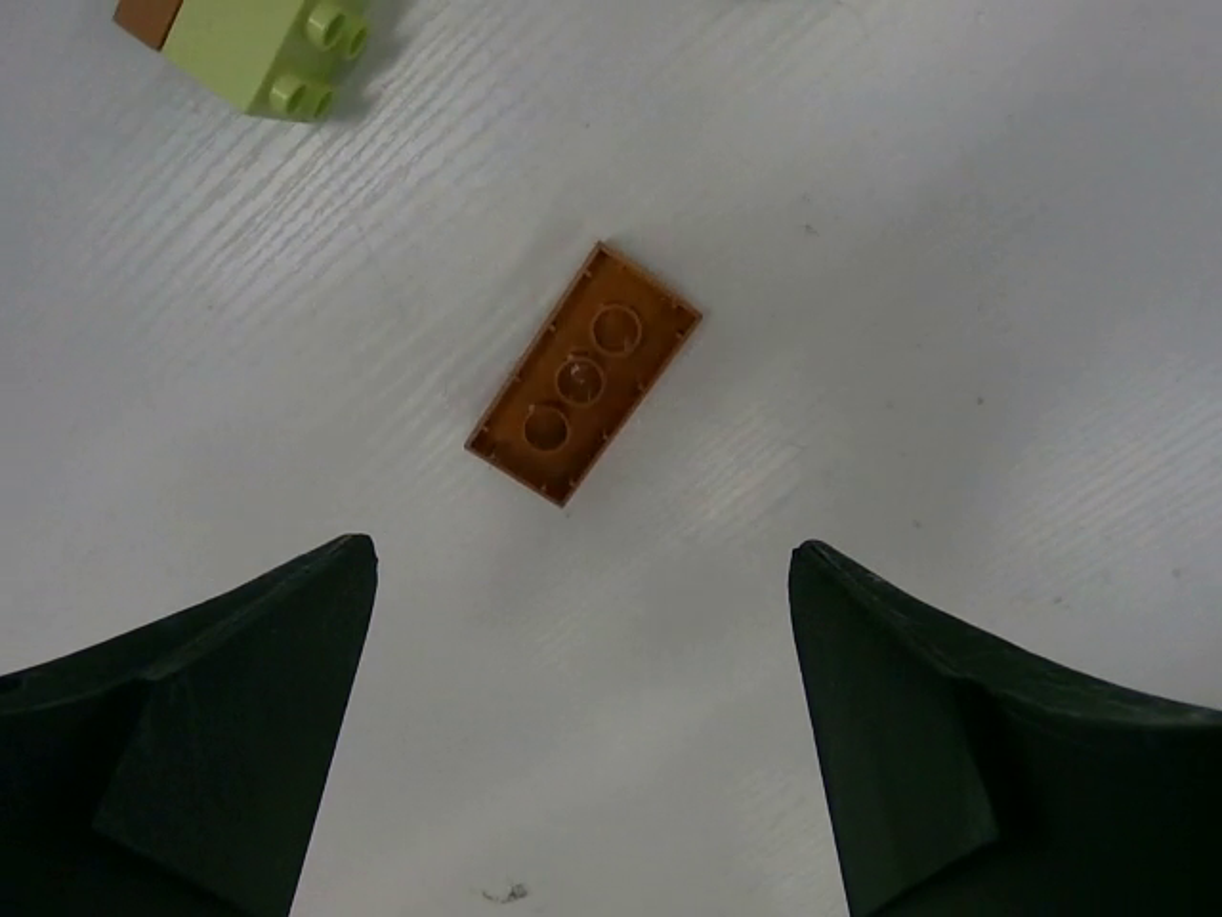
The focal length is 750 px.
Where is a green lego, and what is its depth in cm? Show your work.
Location: (270, 56)
Endpoints: (174, 61), (346, 61)
Size in pixels = 346 − 174 = 172 px
Actual size ≈ 3.6 cm
Distance = focal length × actual size / size in pixels = 750 × 3.6 / 172 = 15.7 cm
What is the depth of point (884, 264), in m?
0.190
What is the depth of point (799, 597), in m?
0.141
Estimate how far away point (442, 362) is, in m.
0.200
